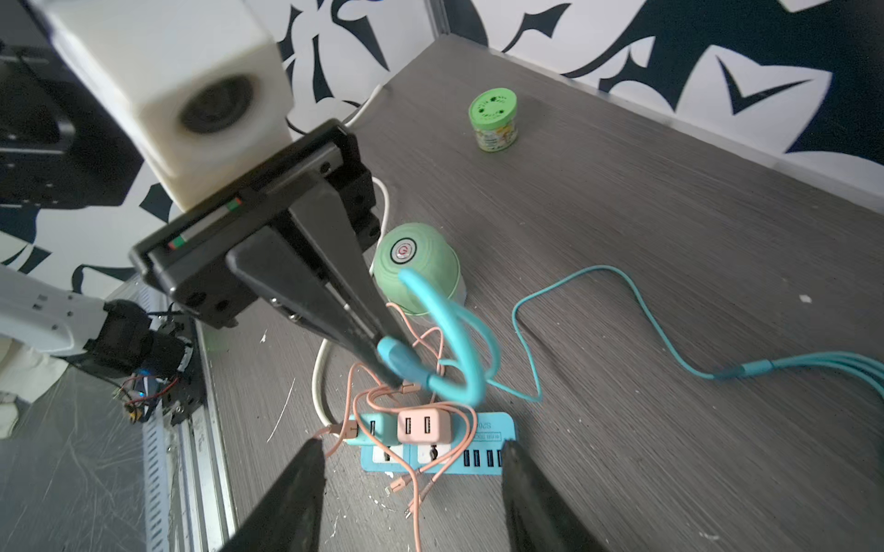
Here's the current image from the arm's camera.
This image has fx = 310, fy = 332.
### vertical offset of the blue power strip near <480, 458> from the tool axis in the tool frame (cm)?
Down 17.5 centimeters

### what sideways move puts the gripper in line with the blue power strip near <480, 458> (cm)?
Right 4.8 centimeters

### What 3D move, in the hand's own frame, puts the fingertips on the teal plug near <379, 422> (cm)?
Left 4.4 centimeters, down 14.6 centimeters, forward 13.3 centimeters

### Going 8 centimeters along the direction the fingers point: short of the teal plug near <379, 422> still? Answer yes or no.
Yes

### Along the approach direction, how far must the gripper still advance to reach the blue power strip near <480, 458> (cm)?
~12.1 centimeters

